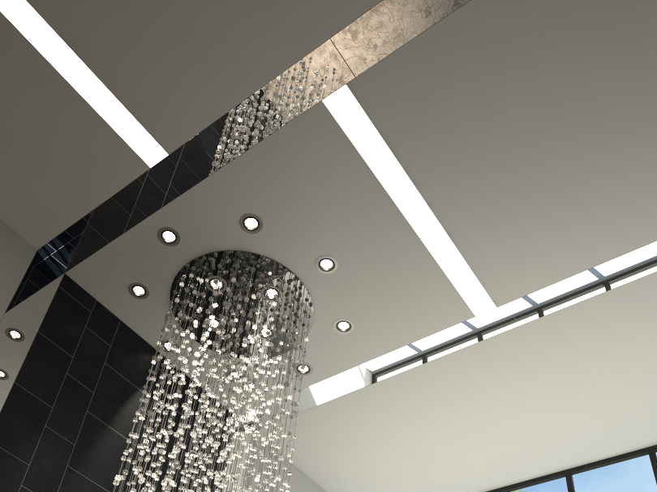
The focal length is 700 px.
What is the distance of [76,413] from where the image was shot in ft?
18.2

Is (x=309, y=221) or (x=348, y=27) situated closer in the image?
(x=348, y=27)

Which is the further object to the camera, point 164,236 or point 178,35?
point 164,236

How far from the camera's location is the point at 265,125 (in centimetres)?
526

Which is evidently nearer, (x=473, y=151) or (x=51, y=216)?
(x=473, y=151)

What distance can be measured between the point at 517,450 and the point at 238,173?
13.9 ft

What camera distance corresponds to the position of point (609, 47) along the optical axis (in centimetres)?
481

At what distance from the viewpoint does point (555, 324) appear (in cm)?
621

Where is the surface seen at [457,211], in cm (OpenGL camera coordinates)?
(97, 24, -558)

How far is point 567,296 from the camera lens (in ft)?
19.7

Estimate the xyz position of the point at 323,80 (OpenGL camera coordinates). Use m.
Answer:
(-0.04, 1.06, -5.04)

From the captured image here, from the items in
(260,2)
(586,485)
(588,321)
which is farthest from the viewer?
(586,485)

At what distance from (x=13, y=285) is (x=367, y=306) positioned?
2966mm

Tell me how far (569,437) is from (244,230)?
405cm

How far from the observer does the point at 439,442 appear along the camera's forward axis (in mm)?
7354

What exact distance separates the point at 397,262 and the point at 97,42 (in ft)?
8.85

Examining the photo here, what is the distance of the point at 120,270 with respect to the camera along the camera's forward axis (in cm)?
616

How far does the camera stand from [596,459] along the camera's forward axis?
24.1 ft

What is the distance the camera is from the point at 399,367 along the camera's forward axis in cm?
668

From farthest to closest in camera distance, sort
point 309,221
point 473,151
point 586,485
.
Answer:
point 586,485, point 309,221, point 473,151

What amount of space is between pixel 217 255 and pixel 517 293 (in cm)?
253

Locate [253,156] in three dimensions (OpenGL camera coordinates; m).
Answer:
(-0.55, 0.63, -5.42)

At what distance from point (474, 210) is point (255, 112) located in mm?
1771
